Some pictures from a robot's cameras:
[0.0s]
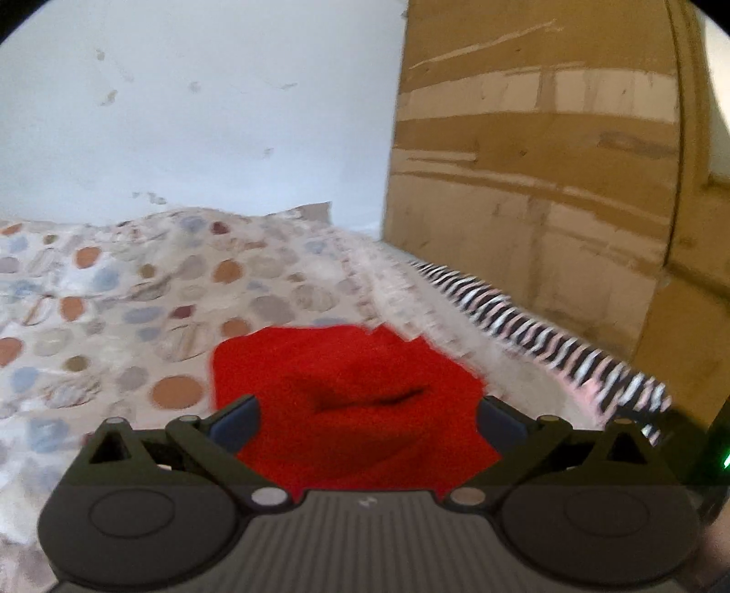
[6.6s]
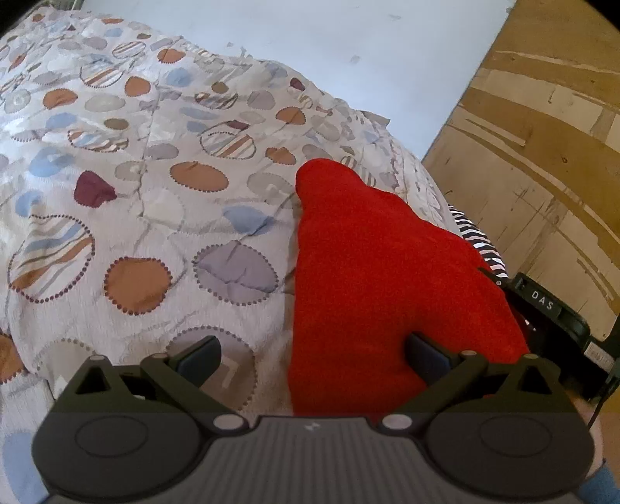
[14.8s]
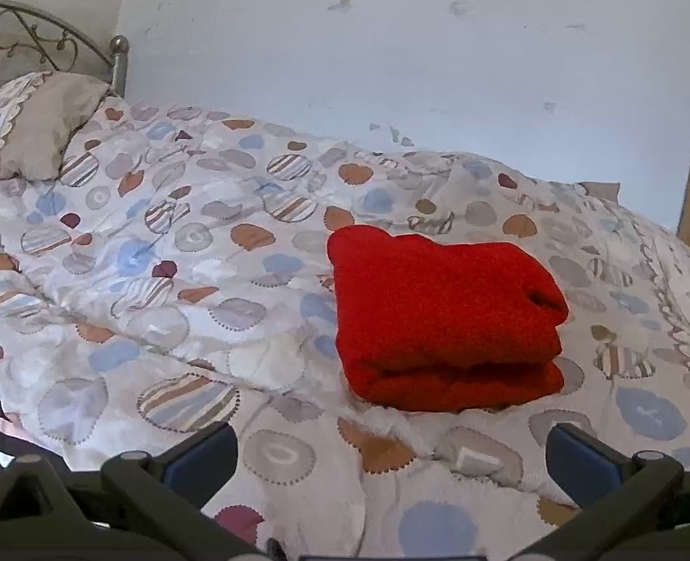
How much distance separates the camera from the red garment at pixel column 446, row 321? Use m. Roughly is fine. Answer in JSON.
{"value_m": 0.33}
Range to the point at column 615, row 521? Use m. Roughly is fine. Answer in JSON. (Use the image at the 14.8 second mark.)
{"value_m": 0.06}
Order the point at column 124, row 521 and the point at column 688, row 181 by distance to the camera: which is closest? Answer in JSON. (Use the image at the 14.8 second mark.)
{"value": "point at column 124, row 521"}
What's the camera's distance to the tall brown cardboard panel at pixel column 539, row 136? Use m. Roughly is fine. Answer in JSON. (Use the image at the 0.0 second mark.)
{"value_m": 0.79}
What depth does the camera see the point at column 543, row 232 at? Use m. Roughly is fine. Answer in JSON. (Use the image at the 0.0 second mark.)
{"value_m": 0.84}
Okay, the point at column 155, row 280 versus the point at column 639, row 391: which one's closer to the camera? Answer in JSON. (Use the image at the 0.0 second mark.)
{"value": "point at column 639, row 391"}
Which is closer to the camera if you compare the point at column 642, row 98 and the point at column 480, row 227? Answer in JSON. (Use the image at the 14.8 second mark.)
{"value": "point at column 480, row 227"}
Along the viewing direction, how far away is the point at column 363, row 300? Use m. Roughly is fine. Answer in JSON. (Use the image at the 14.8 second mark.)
{"value_m": 0.37}
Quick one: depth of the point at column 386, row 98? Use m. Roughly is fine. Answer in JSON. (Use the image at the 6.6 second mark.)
{"value_m": 1.24}
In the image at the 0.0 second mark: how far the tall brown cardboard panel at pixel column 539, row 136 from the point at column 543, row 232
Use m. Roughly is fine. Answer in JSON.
{"value_m": 0.29}
